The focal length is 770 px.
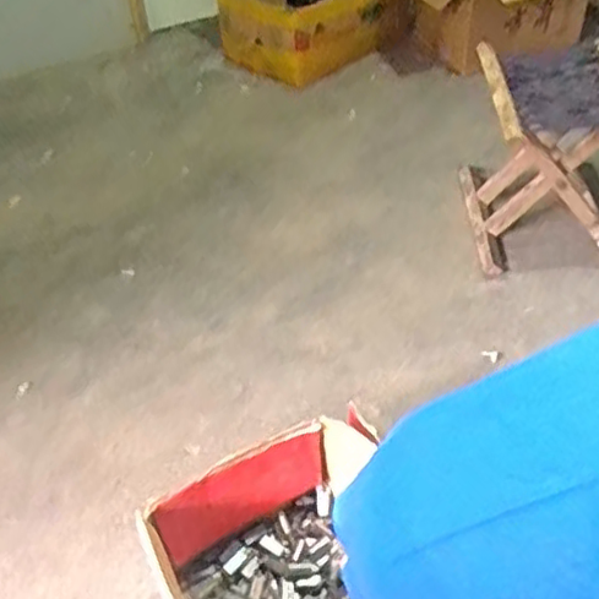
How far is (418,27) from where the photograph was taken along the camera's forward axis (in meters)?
2.095

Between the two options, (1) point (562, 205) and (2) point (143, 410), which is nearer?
(2) point (143, 410)

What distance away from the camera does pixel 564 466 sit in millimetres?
417

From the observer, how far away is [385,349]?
4.400 ft

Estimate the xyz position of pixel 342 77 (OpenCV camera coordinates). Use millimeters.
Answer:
(115, -597, 2067)

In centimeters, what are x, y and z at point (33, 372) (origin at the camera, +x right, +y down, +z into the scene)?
(-47.4, 13.1, 140.1)

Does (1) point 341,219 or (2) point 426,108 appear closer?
(1) point 341,219

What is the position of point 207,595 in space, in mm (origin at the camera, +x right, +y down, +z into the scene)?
(-119, 384, 1015)

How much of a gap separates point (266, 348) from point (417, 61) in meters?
1.124

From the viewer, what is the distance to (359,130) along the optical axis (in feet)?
6.337

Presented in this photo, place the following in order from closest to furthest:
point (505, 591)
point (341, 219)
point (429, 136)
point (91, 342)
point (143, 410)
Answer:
point (505, 591), point (143, 410), point (91, 342), point (341, 219), point (429, 136)

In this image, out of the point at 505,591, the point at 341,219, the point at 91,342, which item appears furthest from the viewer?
the point at 341,219

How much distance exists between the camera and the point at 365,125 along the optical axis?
194.7cm

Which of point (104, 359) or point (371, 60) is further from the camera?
point (371, 60)

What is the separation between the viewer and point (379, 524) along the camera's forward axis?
0.396 m

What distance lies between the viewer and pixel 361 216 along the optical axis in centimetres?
161.8

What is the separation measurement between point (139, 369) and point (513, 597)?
104.6 cm

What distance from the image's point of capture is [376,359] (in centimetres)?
133.5

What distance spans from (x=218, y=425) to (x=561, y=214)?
0.800 meters

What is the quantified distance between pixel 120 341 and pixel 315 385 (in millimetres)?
368

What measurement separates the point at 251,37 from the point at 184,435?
48.79 inches

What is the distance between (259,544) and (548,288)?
724 mm

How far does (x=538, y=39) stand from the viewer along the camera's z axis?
2.035m
